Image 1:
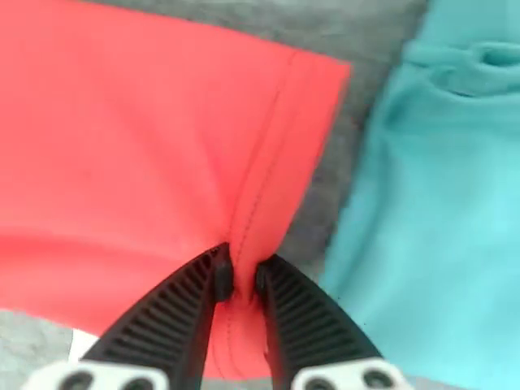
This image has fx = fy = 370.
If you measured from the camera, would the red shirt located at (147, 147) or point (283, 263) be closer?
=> point (283, 263)
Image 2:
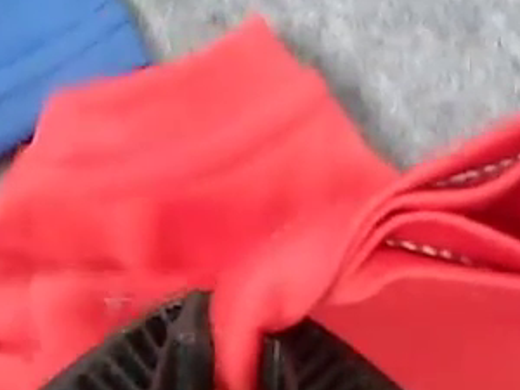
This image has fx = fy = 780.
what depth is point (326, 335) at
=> 0.124 meters
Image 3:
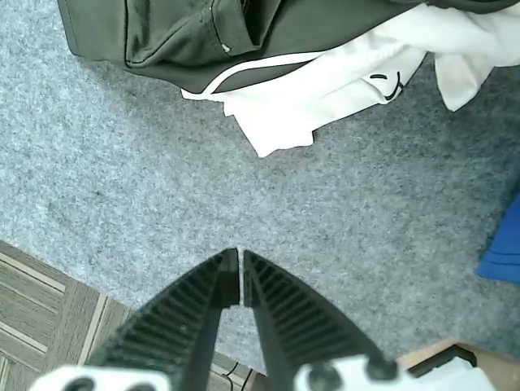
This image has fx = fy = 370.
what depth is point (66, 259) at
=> 0.302 meters
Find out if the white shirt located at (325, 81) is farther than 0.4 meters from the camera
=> no
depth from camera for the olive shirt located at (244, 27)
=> 0.189 meters
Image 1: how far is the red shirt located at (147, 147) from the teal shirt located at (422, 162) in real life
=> 0.111 meters
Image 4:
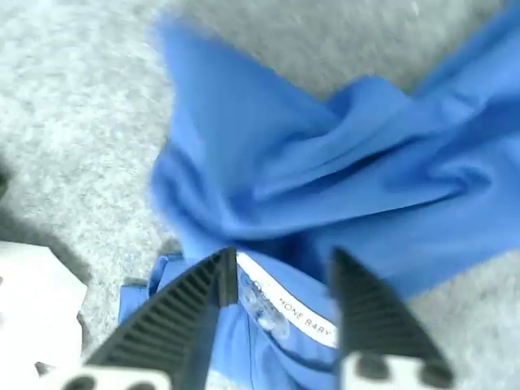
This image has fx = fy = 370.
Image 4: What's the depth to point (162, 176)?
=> 0.179 meters
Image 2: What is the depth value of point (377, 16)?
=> 0.211 meters
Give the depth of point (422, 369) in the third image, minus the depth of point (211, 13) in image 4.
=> 0.089 meters
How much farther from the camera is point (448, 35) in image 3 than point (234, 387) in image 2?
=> 0.055 meters
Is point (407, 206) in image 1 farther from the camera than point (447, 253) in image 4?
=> no
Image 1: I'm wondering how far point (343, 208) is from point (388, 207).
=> 0.022 meters
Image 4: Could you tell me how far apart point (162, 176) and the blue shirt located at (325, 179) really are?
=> 0.079 meters
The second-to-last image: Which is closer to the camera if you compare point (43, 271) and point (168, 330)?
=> point (168, 330)
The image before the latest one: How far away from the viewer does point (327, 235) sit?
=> 0.253 meters
